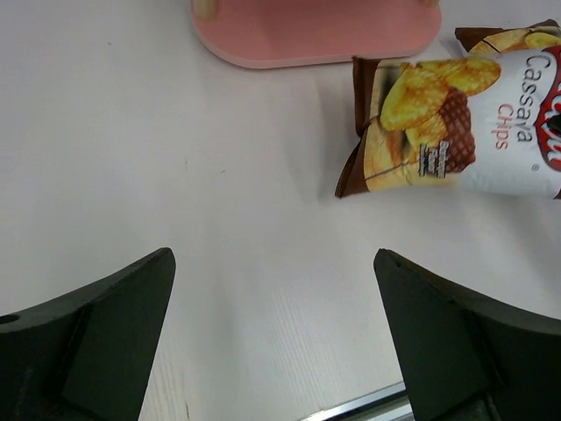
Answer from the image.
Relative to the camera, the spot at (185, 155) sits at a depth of 43 cm.
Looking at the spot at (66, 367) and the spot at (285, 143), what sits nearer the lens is the spot at (66, 367).
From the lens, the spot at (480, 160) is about 31 cm away.
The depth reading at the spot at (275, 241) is 42 cm.
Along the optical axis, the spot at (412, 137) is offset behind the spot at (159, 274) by 20 cm.
